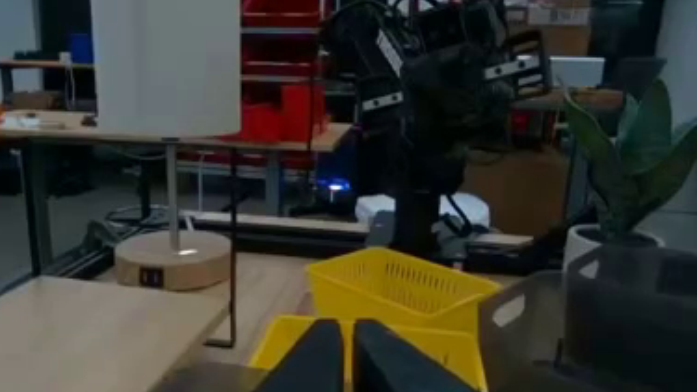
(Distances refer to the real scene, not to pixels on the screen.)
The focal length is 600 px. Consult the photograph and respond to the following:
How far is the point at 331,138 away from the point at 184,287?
59.19 inches

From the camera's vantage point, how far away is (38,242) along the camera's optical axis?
214.8cm

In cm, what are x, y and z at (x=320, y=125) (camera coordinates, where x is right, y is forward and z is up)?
(-10.8, 224.3, 25.5)

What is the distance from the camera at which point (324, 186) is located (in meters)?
2.748

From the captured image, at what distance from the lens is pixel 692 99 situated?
4271mm

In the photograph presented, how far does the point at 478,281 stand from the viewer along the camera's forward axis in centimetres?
57.9

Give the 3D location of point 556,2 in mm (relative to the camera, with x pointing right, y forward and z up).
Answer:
(788, 2433, 733)

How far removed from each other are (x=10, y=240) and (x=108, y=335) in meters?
3.055

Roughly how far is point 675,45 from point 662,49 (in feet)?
0.256

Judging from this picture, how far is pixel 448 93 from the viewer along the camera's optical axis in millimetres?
575

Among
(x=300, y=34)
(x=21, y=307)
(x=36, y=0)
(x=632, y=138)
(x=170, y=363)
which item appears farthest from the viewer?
(x=36, y=0)

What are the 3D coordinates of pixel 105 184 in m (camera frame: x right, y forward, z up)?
(-1.670, 4.016, 0.076)

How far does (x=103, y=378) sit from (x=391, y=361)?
1.213ft

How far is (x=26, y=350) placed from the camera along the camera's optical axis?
428mm

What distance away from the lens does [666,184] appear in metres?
0.620

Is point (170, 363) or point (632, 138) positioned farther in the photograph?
point (632, 138)

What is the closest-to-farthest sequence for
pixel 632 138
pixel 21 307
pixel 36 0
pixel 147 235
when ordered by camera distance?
pixel 21 307 < pixel 632 138 < pixel 147 235 < pixel 36 0

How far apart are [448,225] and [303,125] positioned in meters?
1.317

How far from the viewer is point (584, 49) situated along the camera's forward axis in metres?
2.444

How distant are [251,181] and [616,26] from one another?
2.893 meters

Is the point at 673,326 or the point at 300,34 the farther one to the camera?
the point at 300,34

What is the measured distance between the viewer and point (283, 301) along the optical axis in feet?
2.112

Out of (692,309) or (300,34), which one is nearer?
(692,309)
